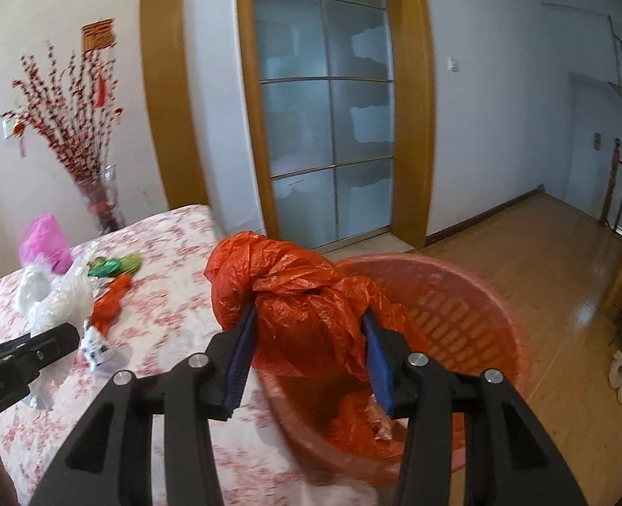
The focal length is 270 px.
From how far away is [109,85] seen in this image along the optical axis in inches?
21.81

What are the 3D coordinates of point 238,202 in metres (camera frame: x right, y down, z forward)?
(-0.292, -0.204, 1.033)

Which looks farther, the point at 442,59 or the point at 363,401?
the point at 442,59

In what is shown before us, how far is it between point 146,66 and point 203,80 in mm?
226

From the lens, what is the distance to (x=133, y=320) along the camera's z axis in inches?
10.30

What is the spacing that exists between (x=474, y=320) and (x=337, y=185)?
136.1cm

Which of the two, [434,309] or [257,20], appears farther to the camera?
[257,20]

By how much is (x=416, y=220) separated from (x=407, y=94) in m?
0.806

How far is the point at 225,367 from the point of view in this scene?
0.077 meters

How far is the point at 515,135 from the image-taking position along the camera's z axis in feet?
5.713

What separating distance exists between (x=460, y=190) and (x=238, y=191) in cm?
152.2

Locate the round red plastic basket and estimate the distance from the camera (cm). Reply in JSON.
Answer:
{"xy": [461, 309], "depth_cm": 31.0}

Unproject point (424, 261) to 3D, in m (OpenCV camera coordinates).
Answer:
(0.153, 0.013, 0.334)

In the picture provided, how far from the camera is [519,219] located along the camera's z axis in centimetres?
198.5

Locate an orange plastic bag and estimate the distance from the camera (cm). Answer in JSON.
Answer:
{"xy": [293, 300], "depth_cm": 11.6}

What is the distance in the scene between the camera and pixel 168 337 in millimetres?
243

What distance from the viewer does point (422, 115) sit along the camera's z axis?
1.265 m

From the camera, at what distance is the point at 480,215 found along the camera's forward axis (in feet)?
6.358

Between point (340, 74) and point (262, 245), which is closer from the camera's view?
point (262, 245)
